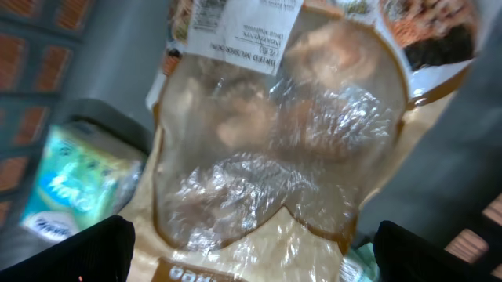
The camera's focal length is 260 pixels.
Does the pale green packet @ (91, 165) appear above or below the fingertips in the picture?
above

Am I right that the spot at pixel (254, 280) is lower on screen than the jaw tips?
yes

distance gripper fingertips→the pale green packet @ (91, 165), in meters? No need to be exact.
0.10 meters

